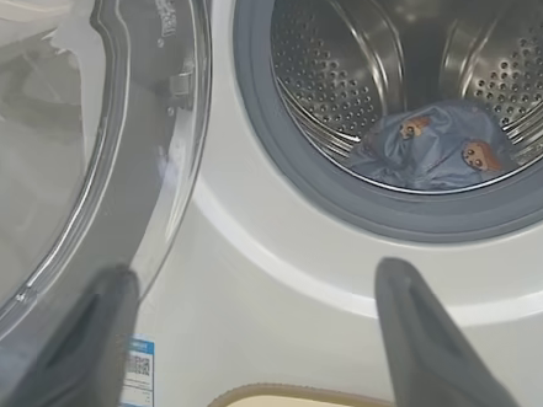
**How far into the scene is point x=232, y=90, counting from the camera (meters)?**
0.479

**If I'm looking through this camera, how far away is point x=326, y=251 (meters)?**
0.537

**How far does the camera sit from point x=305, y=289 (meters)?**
0.542

